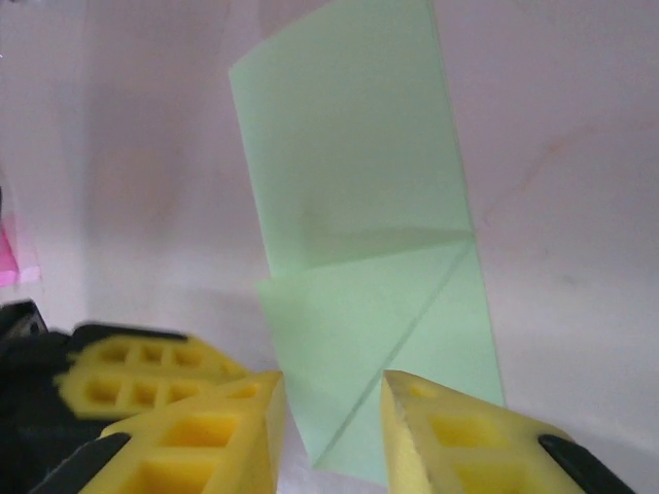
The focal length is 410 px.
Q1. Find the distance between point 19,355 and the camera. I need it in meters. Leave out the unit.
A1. 0.128

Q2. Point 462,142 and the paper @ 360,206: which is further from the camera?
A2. paper @ 360,206

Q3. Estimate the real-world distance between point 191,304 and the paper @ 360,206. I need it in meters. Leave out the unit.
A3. 0.142

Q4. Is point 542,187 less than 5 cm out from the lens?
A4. nope

